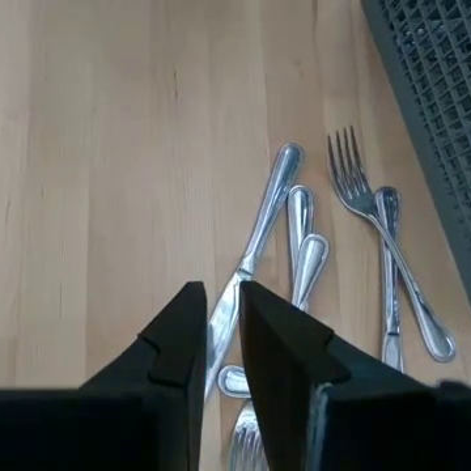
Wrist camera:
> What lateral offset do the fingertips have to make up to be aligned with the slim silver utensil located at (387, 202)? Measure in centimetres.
15.2 cm right
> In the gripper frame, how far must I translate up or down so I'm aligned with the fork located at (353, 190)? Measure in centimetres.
3.0 cm down
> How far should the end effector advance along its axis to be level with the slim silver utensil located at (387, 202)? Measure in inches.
about 8.9 in
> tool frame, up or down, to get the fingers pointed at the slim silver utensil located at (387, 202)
down
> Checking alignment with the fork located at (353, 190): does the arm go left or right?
right
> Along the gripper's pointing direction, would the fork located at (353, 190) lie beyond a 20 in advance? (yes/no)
no
